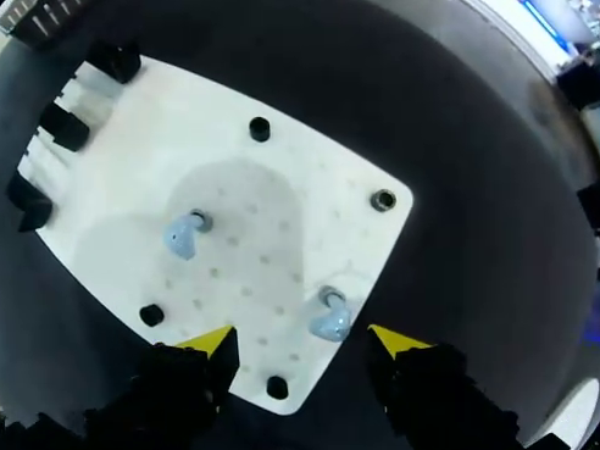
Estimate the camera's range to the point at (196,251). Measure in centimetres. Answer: 13.1 cm
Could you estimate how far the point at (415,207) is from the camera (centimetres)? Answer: 15.0 cm
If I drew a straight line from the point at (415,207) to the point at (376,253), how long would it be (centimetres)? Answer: 4.1 cm
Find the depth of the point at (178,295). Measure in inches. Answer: 5.0 in
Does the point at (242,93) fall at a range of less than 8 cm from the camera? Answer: nope
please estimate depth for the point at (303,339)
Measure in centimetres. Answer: 12.9 cm
